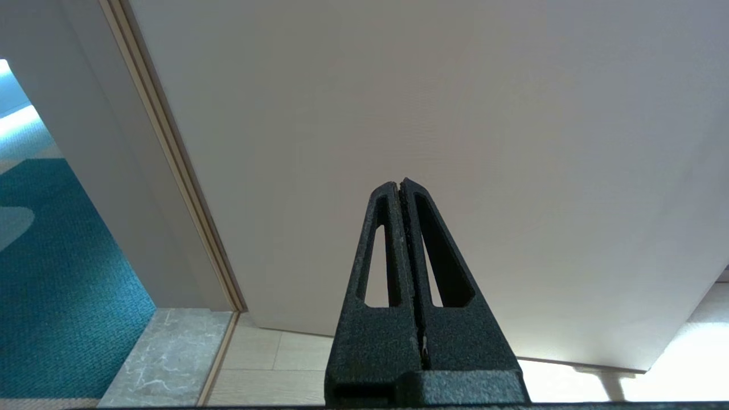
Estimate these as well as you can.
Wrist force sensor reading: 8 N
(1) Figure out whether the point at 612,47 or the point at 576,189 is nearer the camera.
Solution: point at 612,47
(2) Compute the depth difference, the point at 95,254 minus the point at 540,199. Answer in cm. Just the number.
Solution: 68
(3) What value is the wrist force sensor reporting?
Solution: The wrist force sensor is reporting 8 N.
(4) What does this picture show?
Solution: A black two-fingered gripper is in front of a large, plain pale panel that looks like a door, with a teal carpet visible to the left.
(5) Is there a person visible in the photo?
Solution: No, nobody is visible in the photo.
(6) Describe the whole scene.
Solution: A black gripper with slotted, tapering fingers points toward a broad, plain pale surface that looks like a door. To the left are a tan-edged frame, a grey marbled strip on the floor and a teal textured carpet. Pale flooring runs along the bottom, with bright light falling on it at the lower right.
